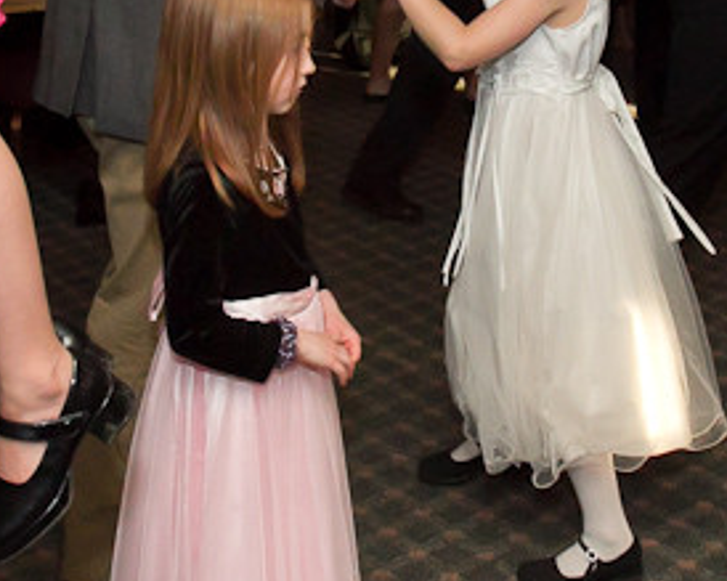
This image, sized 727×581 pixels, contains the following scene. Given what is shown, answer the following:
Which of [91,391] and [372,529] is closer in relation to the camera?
[91,391]

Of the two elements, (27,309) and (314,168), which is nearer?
(27,309)

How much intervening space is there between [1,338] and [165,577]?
90cm

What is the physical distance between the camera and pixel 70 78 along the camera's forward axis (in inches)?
98.3

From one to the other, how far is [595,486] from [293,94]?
1007 millimetres

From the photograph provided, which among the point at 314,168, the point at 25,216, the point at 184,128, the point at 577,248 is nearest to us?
the point at 25,216

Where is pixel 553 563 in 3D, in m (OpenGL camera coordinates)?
(0.35, -0.50, -2.81)

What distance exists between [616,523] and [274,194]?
1.00 meters

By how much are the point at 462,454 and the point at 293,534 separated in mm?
1033

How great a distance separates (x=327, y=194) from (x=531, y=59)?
2.39 m

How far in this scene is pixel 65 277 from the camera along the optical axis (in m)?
4.38

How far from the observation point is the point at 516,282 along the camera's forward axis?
2.72m

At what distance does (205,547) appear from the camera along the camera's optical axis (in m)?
2.18

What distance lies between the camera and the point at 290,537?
221cm

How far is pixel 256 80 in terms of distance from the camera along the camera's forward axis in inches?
82.5

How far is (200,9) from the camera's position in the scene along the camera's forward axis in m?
2.08

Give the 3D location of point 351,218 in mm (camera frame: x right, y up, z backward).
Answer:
(-37, 228, -4861)

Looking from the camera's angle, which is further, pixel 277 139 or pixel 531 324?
pixel 531 324

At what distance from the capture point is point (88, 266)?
446 centimetres

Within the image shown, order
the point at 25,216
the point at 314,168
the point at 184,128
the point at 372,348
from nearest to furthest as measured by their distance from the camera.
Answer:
the point at 25,216, the point at 184,128, the point at 372,348, the point at 314,168

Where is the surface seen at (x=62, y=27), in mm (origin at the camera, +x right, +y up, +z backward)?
(-482, 425, -2495)

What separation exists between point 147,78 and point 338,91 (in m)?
4.22

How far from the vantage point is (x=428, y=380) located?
145 inches
